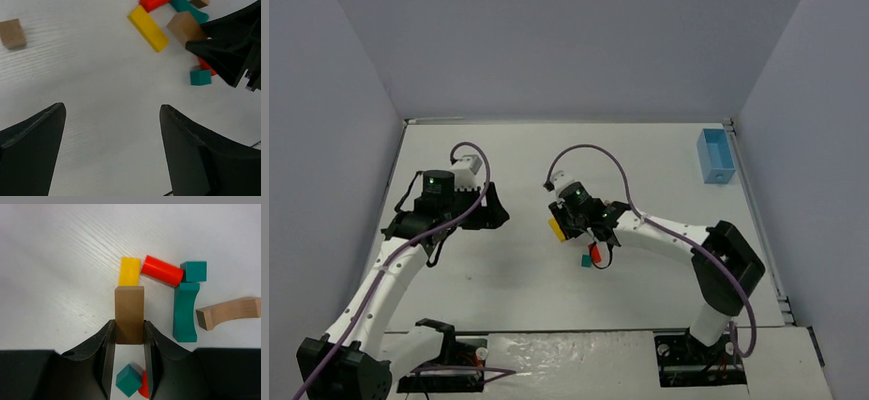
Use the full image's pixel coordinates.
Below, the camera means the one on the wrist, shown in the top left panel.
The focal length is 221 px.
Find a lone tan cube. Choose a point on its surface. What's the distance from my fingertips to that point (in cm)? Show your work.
Where the fingertips would meet: pixel (112, 108), depth ≈ 14.9 cm
Lone tan cube: pixel (11, 34), depth ≈ 23.6 cm
Forward = object depth − fingertip depth = 23.6 − 14.9 = 8.7 cm
Right of the fingertips ≈ -11.2 cm
Down from the fingertips ≈ -7.0 cm
Total distance = √(forward² + right² + down²) = √(8.7² + (-11.2)² + (-7.0)²) = 15.8 cm
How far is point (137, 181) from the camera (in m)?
0.36
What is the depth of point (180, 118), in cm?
11.3
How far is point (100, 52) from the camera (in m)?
0.33
